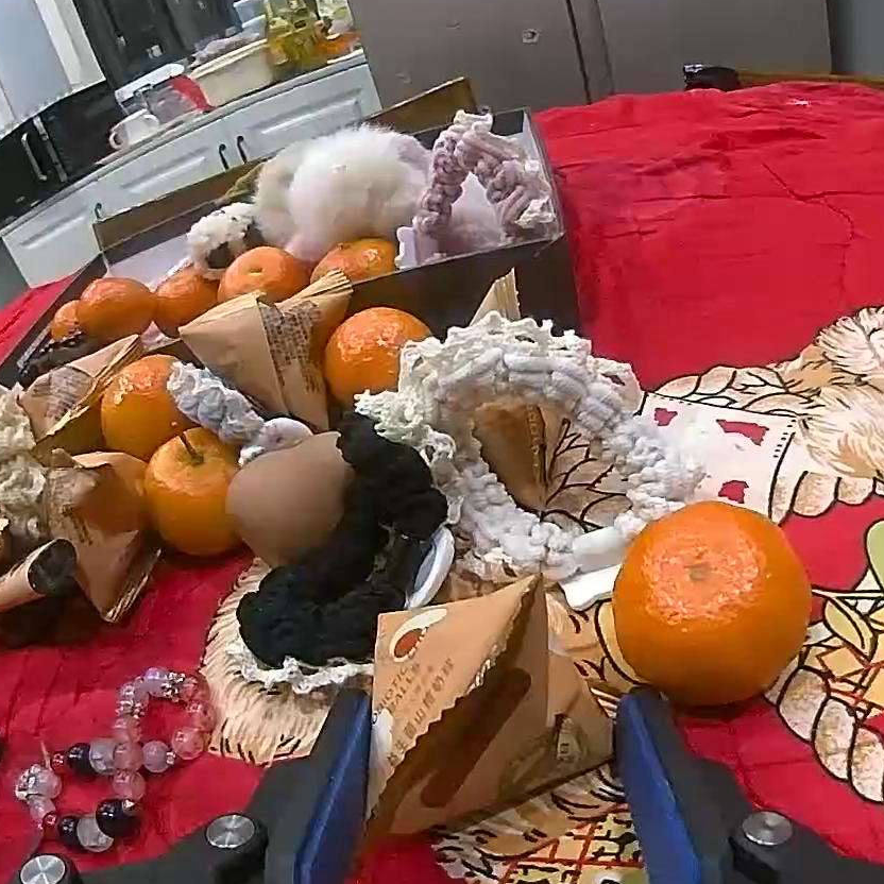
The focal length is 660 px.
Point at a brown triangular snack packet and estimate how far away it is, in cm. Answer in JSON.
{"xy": [475, 720], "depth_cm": 10.0}
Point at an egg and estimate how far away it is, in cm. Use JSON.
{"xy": [289, 497], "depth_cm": 15.8}
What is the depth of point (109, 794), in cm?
13.9
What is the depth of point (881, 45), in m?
0.77
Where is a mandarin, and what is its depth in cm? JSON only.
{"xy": [710, 604], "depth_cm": 11.0}
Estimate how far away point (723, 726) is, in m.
0.12
